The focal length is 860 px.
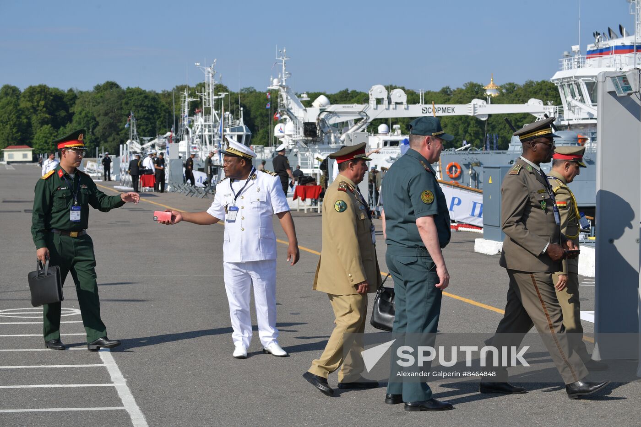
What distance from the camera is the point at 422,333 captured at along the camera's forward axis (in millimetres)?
5617

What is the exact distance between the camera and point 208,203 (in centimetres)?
3130

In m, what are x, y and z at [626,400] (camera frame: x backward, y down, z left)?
(-5.94, 1.30, -2.12)

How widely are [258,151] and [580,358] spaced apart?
70.4 m

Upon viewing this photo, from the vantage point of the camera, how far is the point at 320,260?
6.33 metres

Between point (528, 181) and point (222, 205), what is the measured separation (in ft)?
9.02

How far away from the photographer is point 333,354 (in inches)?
241

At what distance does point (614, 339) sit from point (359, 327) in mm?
2336

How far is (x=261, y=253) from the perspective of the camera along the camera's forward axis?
7344 mm

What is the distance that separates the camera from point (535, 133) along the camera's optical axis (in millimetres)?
6078

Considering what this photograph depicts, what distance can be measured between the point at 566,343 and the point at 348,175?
1947 mm

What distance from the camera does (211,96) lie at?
2633 inches

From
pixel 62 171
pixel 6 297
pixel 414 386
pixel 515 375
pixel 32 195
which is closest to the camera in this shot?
pixel 414 386

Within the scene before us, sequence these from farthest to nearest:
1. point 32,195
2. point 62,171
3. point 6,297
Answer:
point 32,195
point 6,297
point 62,171

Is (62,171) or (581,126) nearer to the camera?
(62,171)

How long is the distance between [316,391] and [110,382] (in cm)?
159

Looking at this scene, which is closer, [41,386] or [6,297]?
[41,386]

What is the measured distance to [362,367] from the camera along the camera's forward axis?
21.1 feet

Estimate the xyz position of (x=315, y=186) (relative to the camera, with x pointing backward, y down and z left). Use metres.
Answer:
(-26.59, -0.85, 0.16)

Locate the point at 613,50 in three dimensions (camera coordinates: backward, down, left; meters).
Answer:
(-41.00, -7.81, -14.06)

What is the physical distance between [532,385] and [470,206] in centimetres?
1392

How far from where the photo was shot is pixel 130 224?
22.6 metres

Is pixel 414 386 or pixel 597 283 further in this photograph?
pixel 597 283
